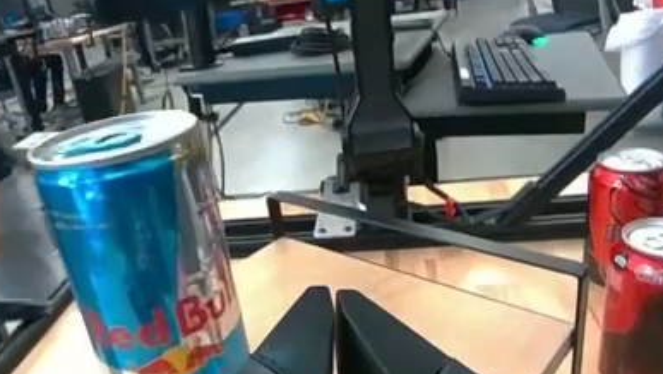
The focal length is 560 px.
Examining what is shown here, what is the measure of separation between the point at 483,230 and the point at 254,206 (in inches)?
12.58

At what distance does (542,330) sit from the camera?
27.0cm

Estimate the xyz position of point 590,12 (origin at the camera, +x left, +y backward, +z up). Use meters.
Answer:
(-1.600, -3.651, 1.078)

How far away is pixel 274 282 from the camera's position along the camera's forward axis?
0.338 metres

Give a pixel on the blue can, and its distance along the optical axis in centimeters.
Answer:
[143, 282], 16.0 centimeters

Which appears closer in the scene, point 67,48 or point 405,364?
point 405,364

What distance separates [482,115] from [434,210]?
0.283 meters

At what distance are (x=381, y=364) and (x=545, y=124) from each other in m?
0.892

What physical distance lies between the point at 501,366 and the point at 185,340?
0.486ft

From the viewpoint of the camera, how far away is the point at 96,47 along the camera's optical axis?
4567 mm

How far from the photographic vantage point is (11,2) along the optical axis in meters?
3.629

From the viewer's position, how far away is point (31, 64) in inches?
151.49

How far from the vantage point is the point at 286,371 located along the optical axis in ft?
0.226

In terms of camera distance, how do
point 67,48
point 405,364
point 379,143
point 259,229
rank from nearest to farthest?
point 405,364 < point 379,143 < point 259,229 < point 67,48

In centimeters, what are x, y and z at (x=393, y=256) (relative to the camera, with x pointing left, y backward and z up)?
(-6.8, -63.6, -7.9)

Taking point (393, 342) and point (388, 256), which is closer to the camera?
point (393, 342)

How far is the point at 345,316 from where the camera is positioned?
90 mm

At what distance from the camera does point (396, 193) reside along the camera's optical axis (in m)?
0.653
